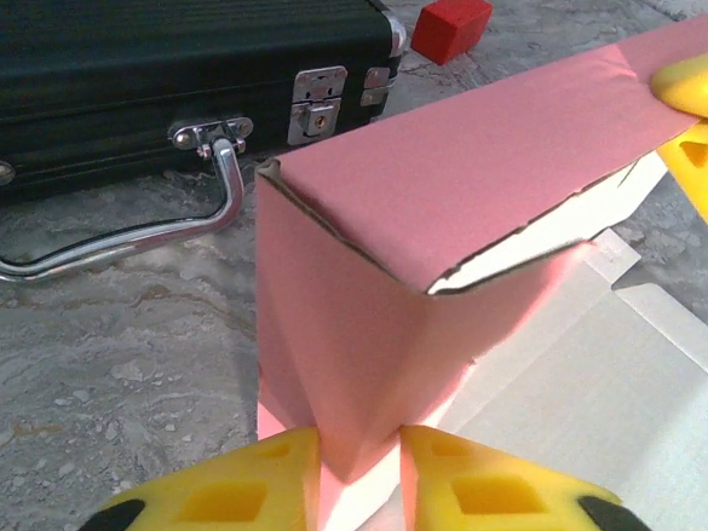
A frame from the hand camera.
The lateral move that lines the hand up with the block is 0.06 meters to the right.
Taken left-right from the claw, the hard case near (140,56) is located 0.08 meters to the left.
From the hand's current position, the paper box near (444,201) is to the right.
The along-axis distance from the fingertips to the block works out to 0.29 meters.
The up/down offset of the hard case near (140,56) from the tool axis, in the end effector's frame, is 0.07 meters up.
